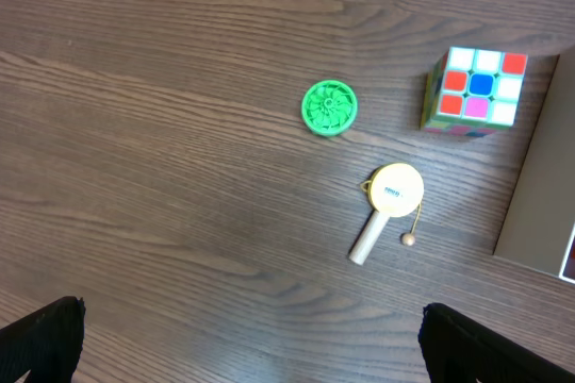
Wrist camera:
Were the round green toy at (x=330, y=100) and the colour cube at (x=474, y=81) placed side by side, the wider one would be the colour cube.
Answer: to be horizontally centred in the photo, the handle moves left.
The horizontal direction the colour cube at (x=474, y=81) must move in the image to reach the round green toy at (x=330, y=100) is left.
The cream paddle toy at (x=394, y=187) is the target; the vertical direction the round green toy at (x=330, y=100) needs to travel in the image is down.
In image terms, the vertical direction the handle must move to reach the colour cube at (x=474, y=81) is up.
